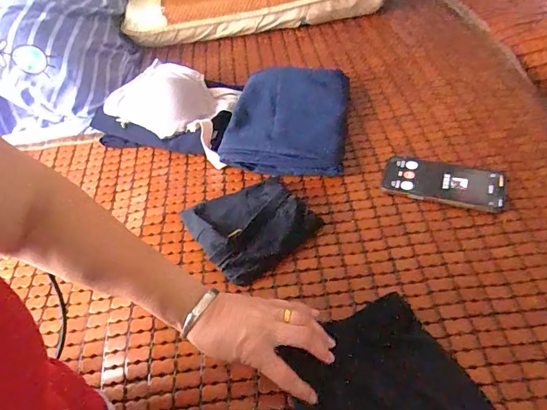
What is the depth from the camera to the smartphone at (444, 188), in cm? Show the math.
Edge pixels: (383, 173), (506, 195)
Physical span across the view ≈ 17.9 cm
Span in the image = √((506 − 383)² + (195 − 173)²) = 125 px
Focal length ≈ 410 px
Depth = focal length × physical span / span in the image = 410 × 17.9 / 125 = 58.7 cm
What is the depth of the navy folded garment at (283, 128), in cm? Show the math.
Edge pixels: (217, 148), (345, 148)
Physical span across the view ≈ 22.0 cm
Span in the image = 345 − 217 = 128 px
Depth = focal length × physical span / span in the image = 410 × 22.0 / 128 = 70.5 cm
